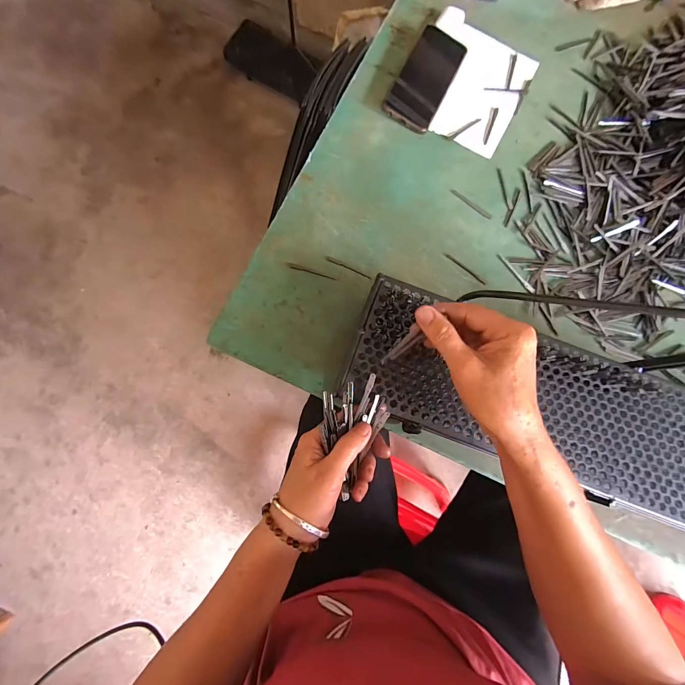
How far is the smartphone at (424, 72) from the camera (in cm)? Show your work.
Edge pixels: (449, 35), (401, 121)
True span parallel to the image plane ≈ 14.5 cm
Span in pixels = √((449 − 401)² + (121 − 35)²) = 98 px
Focal length ≈ 330 px
Distance = focal length × true span ÷ span in pixels = 330 × 14.5 ÷ 98 = 48.8 cm
